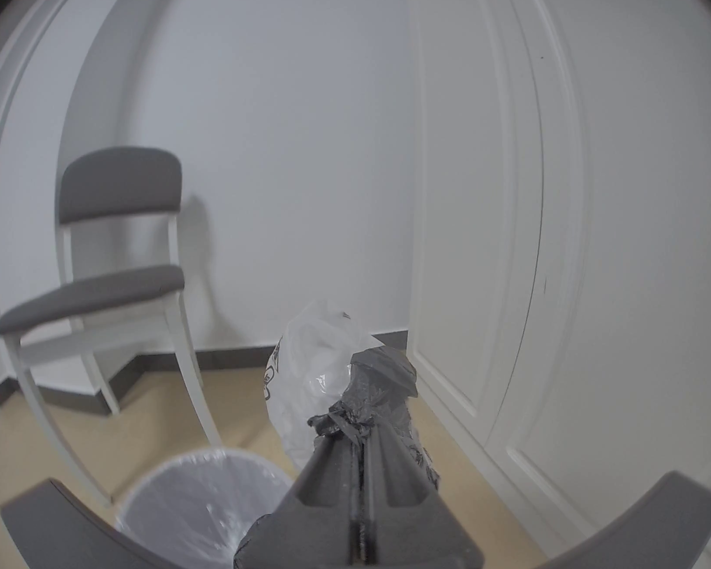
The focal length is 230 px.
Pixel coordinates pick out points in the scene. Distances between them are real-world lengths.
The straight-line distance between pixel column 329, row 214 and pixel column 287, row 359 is 71.9 cm.
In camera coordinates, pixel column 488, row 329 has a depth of 37.8 cm.
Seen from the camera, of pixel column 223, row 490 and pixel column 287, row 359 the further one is pixel column 223, row 490.
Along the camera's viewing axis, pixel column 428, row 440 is 49.2 cm out.
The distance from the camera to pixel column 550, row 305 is 25.6 cm.
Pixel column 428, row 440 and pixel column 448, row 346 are 25.7 cm apart.
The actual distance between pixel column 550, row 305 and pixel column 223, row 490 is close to 51.4 cm.
